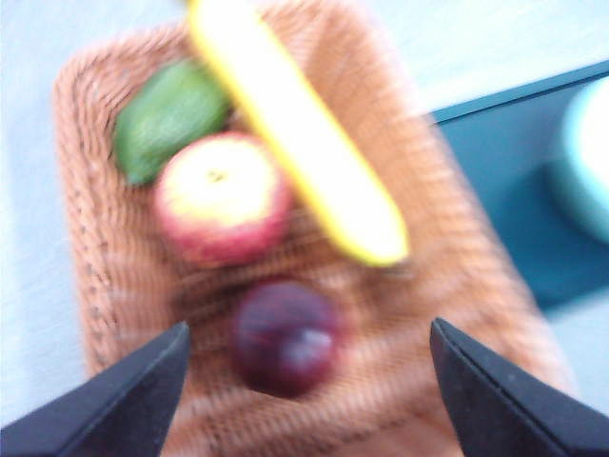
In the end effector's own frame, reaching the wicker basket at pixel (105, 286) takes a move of 10.0 cm left, 2.7 cm down and 8.0 cm forward.
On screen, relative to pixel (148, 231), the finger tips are lower.
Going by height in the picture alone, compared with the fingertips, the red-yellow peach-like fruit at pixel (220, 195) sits higher.
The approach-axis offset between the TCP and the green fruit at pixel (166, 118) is 14.5 cm.
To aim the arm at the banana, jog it 1.0 cm left and 3.1 cm up.
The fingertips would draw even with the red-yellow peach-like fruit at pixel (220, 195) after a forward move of 9.6 cm.
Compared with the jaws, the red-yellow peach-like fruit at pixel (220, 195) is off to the left.
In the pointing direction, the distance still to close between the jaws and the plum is 5.5 cm.
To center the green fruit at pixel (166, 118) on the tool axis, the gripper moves 8.2 cm left and 4.4 cm up.
